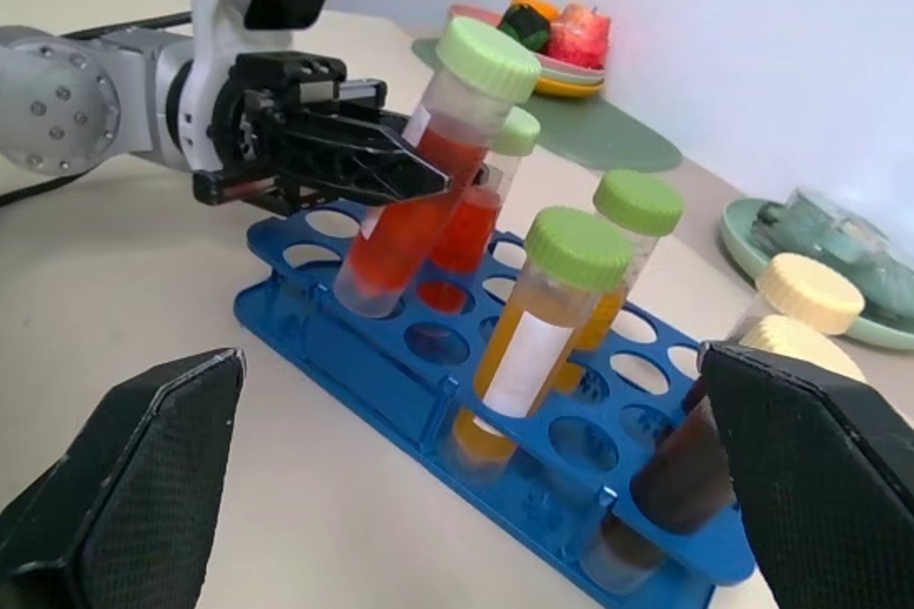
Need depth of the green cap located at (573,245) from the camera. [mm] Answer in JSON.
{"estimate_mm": 203}

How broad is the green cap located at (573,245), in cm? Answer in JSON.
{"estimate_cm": 3.2}

